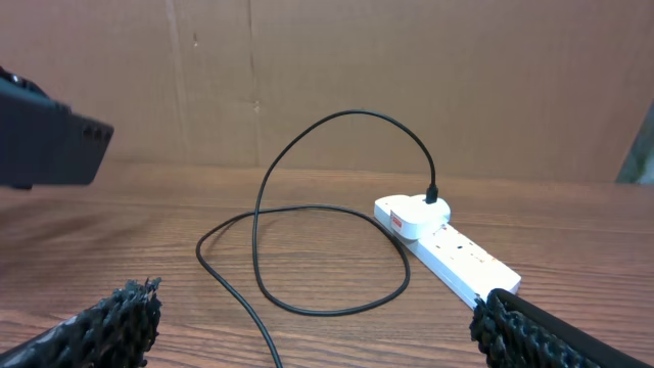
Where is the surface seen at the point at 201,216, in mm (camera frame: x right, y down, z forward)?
(-177, 48, 481)

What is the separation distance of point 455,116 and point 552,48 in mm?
173

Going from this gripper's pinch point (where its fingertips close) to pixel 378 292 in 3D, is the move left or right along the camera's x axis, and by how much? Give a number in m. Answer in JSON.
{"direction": "right", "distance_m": 0.058}

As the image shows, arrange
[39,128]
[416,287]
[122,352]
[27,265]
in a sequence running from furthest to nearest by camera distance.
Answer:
[27,265] → [416,287] → [39,128] → [122,352]

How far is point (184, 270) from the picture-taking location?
37.8cm

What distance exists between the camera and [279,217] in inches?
19.00

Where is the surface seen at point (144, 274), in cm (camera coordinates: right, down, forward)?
(-20.1, 10.3, 37.0)

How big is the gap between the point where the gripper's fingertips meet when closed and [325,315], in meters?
0.243

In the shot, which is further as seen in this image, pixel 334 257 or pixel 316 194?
pixel 316 194

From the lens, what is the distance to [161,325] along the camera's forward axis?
307 millimetres

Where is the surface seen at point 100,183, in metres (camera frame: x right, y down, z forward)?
(-0.390, 0.001, 0.575)

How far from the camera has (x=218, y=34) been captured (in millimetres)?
558

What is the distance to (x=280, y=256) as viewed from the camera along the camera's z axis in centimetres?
40.2

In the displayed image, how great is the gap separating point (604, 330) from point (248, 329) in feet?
1.088

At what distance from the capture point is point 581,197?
1.784ft

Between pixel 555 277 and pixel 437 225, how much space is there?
0.457 feet

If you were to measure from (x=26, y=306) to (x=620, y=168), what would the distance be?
2.885 ft

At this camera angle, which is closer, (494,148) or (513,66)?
(513,66)

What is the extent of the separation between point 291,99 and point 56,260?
0.407m

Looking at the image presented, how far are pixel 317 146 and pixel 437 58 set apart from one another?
0.254 meters

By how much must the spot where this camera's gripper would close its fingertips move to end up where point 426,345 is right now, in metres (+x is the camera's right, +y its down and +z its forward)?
(0.091, 0.109, 0.197)

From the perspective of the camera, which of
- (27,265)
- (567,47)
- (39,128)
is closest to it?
(39,128)

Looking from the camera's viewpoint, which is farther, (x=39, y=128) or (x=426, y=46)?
(x=426, y=46)

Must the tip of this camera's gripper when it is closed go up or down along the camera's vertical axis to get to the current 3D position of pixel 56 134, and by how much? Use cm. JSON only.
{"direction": "up", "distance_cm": 8.0}

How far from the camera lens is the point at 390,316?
32.1cm

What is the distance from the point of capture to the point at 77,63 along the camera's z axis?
0.599m

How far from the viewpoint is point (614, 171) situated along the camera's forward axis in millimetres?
591
